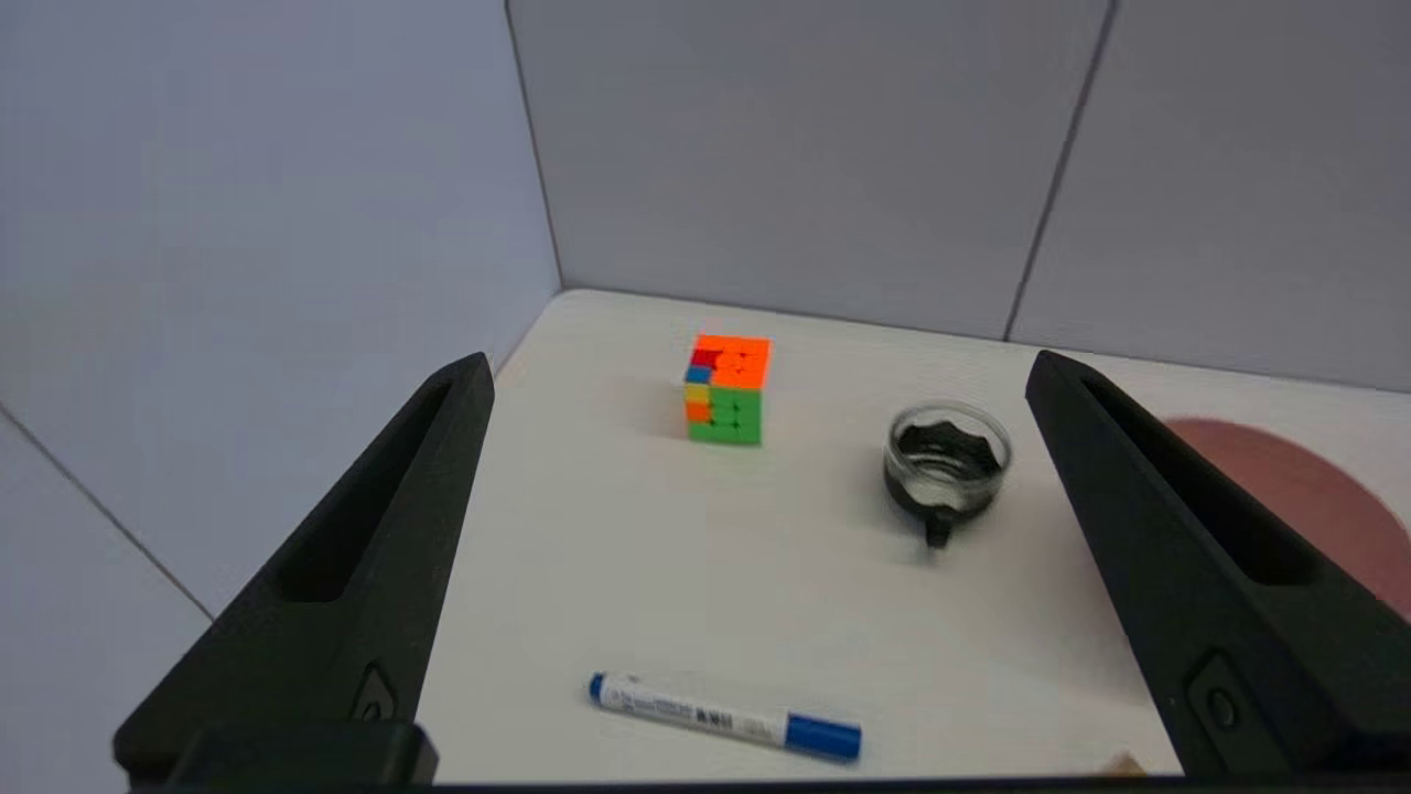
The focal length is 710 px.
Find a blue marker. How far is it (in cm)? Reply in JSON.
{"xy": [781, 729], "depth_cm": 36.4}
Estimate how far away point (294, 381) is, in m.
0.39
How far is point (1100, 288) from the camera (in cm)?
56.2
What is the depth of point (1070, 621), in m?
0.42
